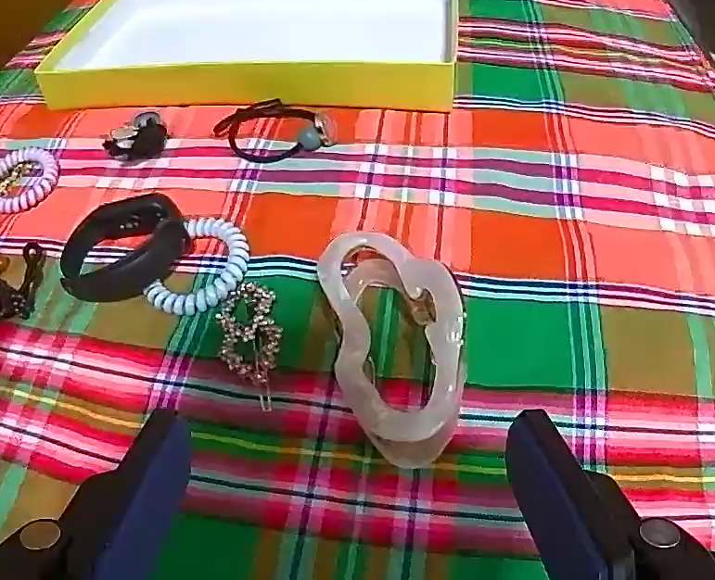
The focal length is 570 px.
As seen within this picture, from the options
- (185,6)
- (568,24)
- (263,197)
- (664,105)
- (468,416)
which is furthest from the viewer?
(185,6)

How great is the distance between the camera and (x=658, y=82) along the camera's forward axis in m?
0.333

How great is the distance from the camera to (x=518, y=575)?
171 mm

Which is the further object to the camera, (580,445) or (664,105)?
(664,105)

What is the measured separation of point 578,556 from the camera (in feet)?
0.256

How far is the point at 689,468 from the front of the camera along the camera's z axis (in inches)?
7.45

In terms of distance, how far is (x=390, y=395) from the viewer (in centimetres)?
21.7

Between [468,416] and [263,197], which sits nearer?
[468,416]

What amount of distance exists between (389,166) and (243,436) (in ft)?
0.516

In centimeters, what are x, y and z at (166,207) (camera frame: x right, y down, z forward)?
(-9.0, -3.9, 25.6)

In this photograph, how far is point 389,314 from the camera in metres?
0.239

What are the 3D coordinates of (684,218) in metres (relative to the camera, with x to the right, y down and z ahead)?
(0.173, -0.037, 0.264)

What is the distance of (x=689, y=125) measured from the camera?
0.998 feet

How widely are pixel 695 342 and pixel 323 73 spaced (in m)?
0.239

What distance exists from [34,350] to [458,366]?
0.190 m

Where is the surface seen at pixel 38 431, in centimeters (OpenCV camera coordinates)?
(-13.4, 6.1, 20.9)

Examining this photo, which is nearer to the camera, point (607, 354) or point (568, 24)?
point (607, 354)

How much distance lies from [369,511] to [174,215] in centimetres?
15.3

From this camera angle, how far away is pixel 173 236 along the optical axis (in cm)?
24.5

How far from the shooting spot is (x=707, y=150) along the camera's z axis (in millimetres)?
290

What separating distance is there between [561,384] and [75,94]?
1.122 ft

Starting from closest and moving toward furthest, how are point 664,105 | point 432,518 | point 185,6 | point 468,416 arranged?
point 432,518, point 468,416, point 664,105, point 185,6

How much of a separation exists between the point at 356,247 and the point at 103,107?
236mm
